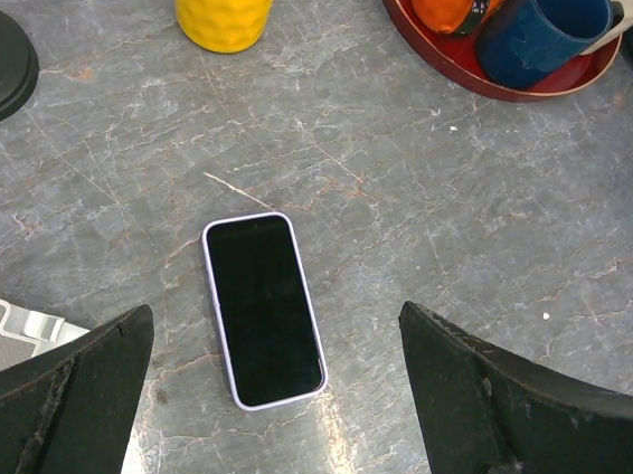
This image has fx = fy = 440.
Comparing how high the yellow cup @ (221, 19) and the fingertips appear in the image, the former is higher.
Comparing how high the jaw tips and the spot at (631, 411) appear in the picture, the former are higher.
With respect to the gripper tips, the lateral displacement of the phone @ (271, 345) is 6mm left.
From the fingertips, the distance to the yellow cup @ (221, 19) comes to 307mm.
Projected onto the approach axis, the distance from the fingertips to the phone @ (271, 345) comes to 84mm.
